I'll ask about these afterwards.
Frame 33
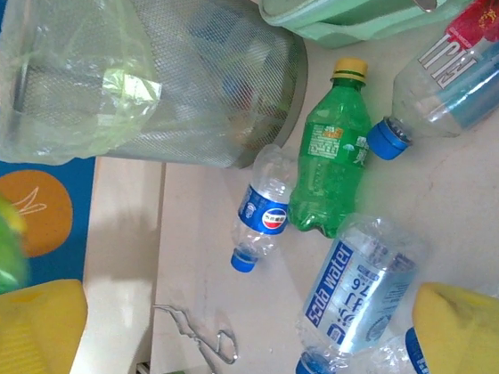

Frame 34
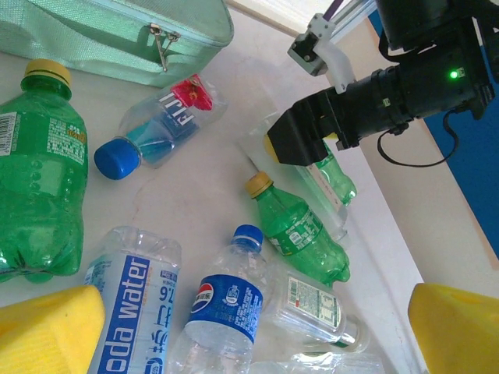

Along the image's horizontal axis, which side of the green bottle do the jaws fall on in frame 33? Left.
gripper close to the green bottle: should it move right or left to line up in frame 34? Left.
